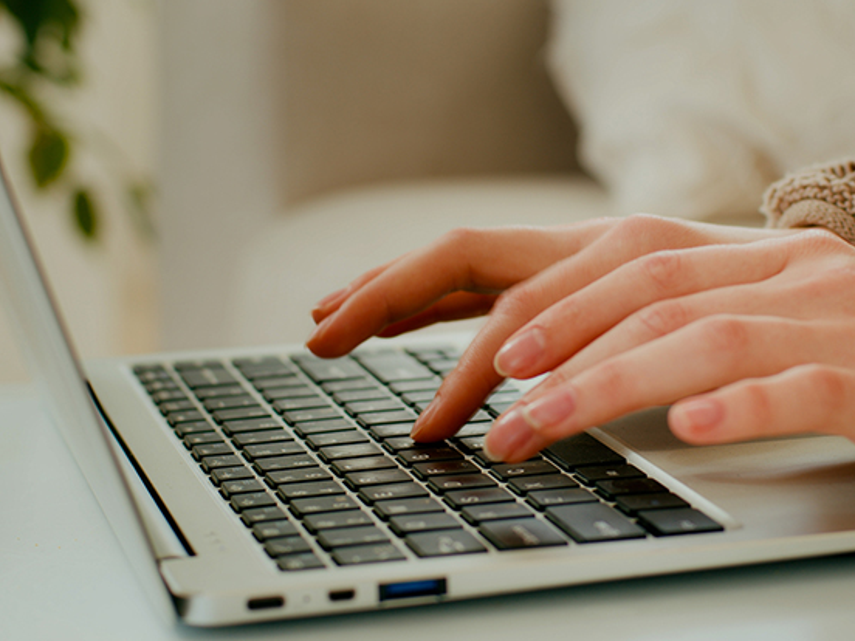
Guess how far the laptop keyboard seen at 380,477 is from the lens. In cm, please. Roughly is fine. Approx. 36 cm
